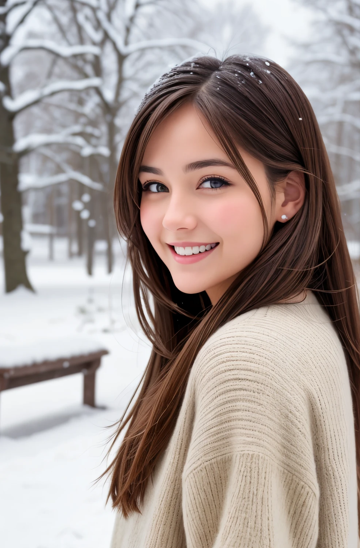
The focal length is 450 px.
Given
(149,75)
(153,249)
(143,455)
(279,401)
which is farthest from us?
(149,75)

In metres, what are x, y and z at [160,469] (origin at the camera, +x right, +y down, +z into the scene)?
(-0.04, 0.39, 0.89)

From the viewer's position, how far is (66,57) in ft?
21.0

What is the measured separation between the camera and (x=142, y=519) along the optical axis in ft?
3.11

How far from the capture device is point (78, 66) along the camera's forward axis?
804 centimetres

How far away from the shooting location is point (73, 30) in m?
8.96

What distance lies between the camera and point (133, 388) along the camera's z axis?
3907mm

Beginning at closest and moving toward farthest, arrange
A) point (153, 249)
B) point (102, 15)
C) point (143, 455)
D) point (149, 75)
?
point (143, 455) < point (153, 249) < point (102, 15) < point (149, 75)

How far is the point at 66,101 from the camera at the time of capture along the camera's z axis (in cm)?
1004

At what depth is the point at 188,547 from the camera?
739mm

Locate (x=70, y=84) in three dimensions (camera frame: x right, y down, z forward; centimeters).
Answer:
(-160, -277, 654)

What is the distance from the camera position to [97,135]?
8.30 m

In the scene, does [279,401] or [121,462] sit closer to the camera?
[279,401]

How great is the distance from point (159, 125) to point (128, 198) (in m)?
0.20

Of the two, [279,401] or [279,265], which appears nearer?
[279,401]

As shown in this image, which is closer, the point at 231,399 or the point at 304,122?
the point at 231,399

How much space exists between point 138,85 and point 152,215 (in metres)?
9.00

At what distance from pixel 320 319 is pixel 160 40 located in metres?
7.03

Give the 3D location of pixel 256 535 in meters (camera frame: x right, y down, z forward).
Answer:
(0.11, 0.39, 0.66)

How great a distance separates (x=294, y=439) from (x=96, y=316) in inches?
222

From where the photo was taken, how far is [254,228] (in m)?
0.94

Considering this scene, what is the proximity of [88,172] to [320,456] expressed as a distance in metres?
10.6

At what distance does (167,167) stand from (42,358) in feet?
7.90
